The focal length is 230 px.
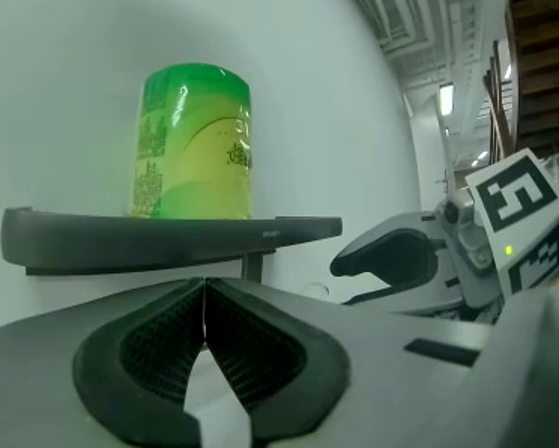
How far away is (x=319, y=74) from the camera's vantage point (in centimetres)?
47.5

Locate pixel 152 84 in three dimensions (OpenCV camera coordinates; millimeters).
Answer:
(-80, -91, 113)

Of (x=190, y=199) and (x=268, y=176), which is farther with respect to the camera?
(x=268, y=176)

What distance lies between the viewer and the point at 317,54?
483mm

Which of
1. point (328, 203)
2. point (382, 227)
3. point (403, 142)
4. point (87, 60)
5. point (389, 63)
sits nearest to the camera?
point (87, 60)

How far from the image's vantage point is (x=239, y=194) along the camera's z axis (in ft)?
0.46

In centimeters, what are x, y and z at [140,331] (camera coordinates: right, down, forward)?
(-4.2, 3.8, 6.4)

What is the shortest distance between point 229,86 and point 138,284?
17.7cm

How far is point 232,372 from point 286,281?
0.26 m

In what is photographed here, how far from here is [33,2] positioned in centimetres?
5.3

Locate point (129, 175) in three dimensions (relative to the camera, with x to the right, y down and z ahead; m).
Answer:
(-0.121, -0.036, 0.155)

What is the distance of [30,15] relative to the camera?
56mm

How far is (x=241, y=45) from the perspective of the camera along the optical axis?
10.25 inches

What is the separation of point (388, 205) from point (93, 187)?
1074 mm

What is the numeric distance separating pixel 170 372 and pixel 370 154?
844 mm

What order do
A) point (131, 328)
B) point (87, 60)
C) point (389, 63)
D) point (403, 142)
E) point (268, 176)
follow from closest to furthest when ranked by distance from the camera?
point (131, 328) → point (87, 60) → point (268, 176) → point (403, 142) → point (389, 63)

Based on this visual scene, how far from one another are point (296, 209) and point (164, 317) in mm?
309

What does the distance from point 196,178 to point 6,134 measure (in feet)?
0.47

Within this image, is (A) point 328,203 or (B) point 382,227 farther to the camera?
(A) point 328,203

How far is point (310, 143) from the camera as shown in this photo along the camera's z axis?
412 millimetres

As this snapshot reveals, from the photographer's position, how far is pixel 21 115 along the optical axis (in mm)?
78

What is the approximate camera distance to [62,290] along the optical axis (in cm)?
12.1
